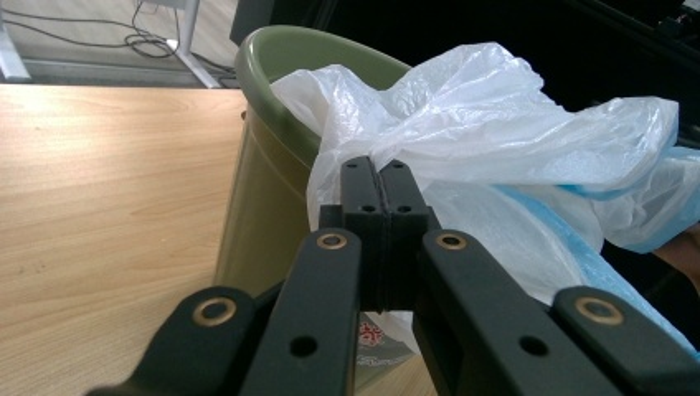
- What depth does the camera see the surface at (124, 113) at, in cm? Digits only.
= 40.8
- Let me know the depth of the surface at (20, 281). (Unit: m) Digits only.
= 0.233
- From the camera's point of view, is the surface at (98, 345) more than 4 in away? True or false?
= True
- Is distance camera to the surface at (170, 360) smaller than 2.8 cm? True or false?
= False
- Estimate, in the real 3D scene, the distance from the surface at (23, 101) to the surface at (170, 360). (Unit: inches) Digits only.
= 17.4
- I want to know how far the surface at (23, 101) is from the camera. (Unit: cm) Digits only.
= 35.3
